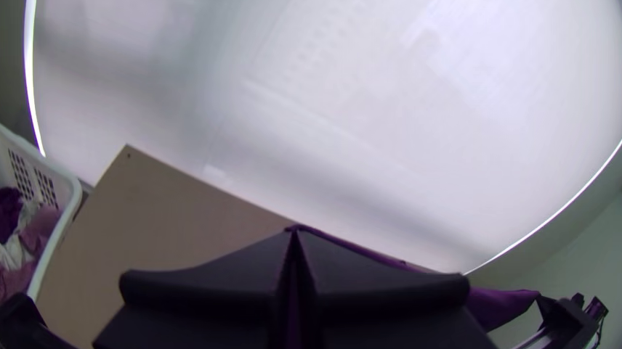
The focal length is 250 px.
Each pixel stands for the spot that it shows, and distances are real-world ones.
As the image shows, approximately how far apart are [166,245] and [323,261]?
1.361 feet

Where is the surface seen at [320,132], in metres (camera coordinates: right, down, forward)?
(0.019, -0.078, 0.460)

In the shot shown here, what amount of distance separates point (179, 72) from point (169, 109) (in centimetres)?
8.5

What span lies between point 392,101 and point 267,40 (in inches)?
9.24

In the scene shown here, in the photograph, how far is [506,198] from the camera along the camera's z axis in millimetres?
610

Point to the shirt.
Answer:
[498, 306]

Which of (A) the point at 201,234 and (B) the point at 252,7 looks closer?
(B) the point at 252,7

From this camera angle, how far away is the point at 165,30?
0.308 meters

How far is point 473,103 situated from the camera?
1.331ft

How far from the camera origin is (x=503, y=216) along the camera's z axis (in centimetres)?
68.0

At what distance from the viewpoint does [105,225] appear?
0.320 metres

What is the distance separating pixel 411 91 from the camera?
1.306 feet

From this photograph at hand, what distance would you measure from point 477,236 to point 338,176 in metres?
0.634

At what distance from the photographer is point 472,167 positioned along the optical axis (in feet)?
1.716

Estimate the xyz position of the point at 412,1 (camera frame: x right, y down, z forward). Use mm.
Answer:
(158, -258, 289)

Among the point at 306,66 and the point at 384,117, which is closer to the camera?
the point at 306,66

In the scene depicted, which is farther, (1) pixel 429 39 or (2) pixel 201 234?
(2) pixel 201 234

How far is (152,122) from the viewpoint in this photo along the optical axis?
1.411 ft
